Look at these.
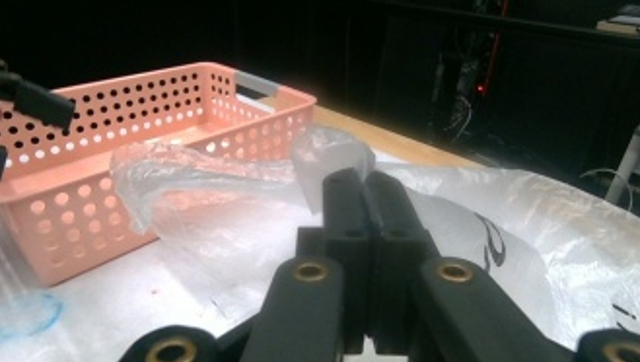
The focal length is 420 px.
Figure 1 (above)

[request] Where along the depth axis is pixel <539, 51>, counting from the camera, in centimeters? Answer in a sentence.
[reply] Pixel <539, 51> has a depth from the camera of 172 centimeters.
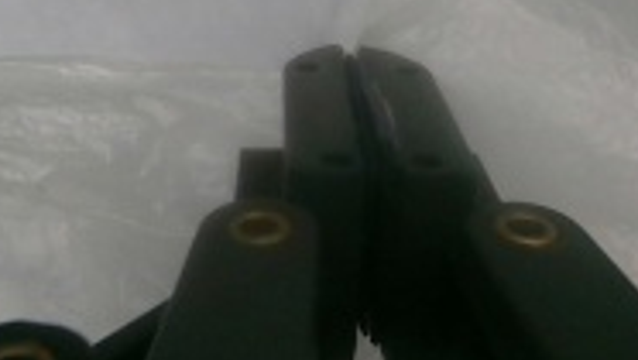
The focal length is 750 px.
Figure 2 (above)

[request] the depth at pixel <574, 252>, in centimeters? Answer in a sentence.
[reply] From the lens, pixel <574, 252> is about 7 centimeters away.
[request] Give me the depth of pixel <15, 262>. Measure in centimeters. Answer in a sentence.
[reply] Seen from the camera, pixel <15, 262> lies at a depth of 11 centimeters.
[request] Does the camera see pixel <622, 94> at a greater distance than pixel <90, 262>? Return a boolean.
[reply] True
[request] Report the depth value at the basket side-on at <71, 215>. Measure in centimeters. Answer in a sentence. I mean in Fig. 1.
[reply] The basket side-on at <71, 215> is at a depth of 30 centimeters.
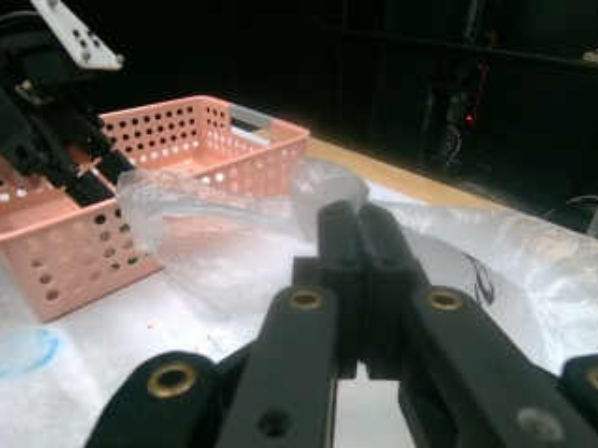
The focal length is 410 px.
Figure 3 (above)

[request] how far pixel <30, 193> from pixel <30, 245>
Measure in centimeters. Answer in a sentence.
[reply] The Euclidean distance from pixel <30, 193> to pixel <30, 245> measures 21 centimeters.
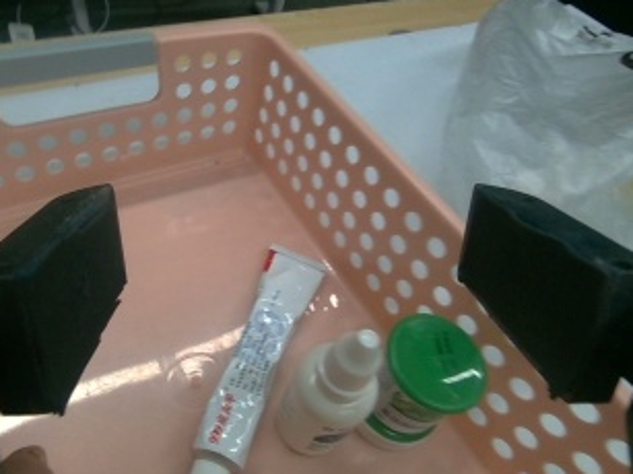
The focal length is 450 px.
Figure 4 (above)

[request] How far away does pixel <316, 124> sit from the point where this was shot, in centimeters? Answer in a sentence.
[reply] Pixel <316, 124> is at a depth of 23 centimeters.
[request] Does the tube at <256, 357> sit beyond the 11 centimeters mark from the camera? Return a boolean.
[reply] True
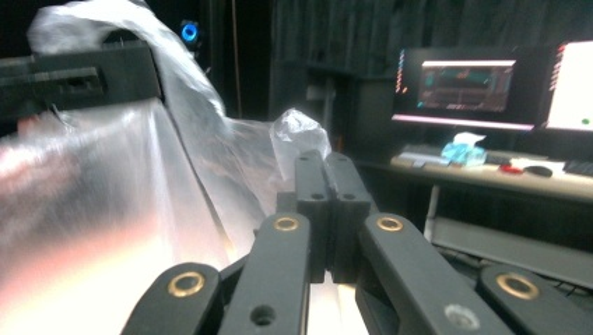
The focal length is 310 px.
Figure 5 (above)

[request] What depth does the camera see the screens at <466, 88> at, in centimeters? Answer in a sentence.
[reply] Along the camera's viewing axis, the screens at <466, 88> are 137 centimeters out.
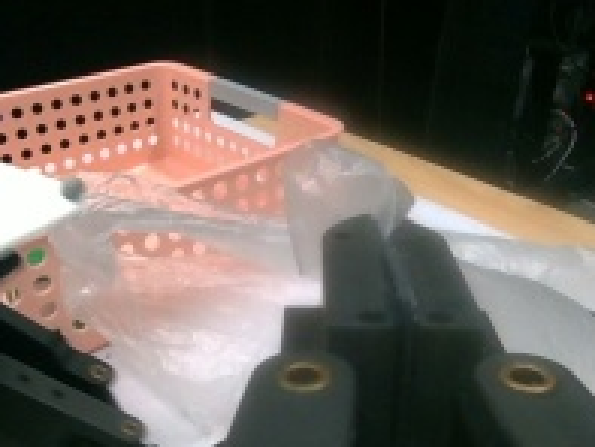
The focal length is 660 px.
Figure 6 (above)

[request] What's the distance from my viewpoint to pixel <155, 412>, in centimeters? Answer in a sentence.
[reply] The camera sees pixel <155, 412> at a depth of 29 centimeters.
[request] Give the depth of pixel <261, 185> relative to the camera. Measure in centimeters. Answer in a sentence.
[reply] In this image, the depth of pixel <261, 185> is roughly 39 centimeters.
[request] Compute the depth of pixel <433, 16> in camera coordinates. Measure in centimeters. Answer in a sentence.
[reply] The range from the camera to pixel <433, 16> is 158 centimeters.
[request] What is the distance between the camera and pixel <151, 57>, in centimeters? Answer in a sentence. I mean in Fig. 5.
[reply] Measured from the camera, pixel <151, 57> is 12 centimeters away.
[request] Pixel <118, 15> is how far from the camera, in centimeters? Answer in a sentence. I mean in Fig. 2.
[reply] The estimated depth of pixel <118, 15> from the camera is 14 centimeters.
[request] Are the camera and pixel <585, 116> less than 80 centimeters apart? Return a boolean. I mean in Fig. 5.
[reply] False
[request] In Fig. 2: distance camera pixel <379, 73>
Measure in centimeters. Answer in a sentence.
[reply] By my estimate, pixel <379, 73> is 10 centimeters from the camera.
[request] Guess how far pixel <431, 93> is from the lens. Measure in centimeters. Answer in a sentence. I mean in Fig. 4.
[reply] Measured from the camera, pixel <431, 93> is 39 centimeters away.
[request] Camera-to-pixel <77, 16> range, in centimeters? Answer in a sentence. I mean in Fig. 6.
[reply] From where the picture was taken, pixel <77, 16> is about 111 centimeters away.
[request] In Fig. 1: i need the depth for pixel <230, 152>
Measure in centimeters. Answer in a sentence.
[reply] The camera's distance to pixel <230, 152> comes out to 38 centimeters.
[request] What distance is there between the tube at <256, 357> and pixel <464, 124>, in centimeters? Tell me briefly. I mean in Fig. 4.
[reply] Straight-line distance, the tube at <256, 357> to pixel <464, 124>: 27 centimeters.
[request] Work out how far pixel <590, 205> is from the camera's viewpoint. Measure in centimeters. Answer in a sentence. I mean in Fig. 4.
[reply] Along the camera's viewing axis, pixel <590, 205> is 34 centimeters out.
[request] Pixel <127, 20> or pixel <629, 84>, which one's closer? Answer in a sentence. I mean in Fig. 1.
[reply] Between pixel <127, 20> and pixel <629, 84>, the nearer to the camera turns out to be pixel <127, 20>.
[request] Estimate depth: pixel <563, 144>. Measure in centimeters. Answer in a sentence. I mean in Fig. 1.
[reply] Pixel <563, 144> is at a depth of 168 centimeters.
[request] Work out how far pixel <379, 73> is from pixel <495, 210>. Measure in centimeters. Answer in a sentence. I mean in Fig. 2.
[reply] The segment joining pixel <379, 73> and pixel <495, 210> has a length of 3 centimeters.
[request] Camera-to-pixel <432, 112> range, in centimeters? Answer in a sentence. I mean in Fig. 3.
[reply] The camera depth at pixel <432, 112> is 182 centimeters.
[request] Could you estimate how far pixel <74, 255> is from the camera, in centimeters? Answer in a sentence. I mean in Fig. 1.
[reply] The camera's distance to pixel <74, 255> comes out to 31 centimeters.
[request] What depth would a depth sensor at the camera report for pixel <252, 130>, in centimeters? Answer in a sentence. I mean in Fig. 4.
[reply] The distance between the lens and pixel <252, 130> is 28 centimeters.
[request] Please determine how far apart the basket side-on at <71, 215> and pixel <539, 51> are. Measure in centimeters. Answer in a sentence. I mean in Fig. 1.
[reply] The estimated distance from pixel <539, 51> to the basket side-on at <71, 215> is 186 centimeters.
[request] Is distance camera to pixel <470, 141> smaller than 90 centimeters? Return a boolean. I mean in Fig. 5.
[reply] False
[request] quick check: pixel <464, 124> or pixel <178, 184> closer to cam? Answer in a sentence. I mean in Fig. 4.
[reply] Comparing how far pixel <464, 124> and pixel <178, 184> are from the camera, the nearer is pixel <178, 184>.
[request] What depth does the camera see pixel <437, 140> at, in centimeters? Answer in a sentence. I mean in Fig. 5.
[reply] The camera is separated from pixel <437, 140> by 178 centimeters.
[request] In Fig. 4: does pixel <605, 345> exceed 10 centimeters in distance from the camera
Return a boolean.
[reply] False
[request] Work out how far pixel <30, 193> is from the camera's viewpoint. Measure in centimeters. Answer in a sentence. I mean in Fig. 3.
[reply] From the lens, pixel <30, 193> is about 45 centimeters away.
